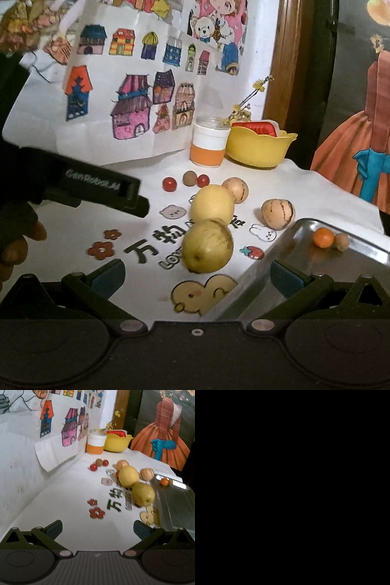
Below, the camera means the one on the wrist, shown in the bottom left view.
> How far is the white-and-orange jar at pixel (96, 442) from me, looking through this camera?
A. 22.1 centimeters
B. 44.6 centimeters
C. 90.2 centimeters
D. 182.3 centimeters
B
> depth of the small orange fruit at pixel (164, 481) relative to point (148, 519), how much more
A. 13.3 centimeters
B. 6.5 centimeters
A
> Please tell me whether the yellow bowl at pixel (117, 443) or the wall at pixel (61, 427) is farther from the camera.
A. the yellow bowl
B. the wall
A
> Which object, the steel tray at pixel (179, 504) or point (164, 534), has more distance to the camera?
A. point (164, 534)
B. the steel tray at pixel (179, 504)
B
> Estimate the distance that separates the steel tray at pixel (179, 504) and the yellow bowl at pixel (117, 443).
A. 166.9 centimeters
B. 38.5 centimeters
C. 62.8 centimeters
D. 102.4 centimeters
B
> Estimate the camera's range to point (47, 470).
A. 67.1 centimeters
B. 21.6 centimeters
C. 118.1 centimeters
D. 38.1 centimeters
B
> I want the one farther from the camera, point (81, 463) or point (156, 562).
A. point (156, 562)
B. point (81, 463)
B
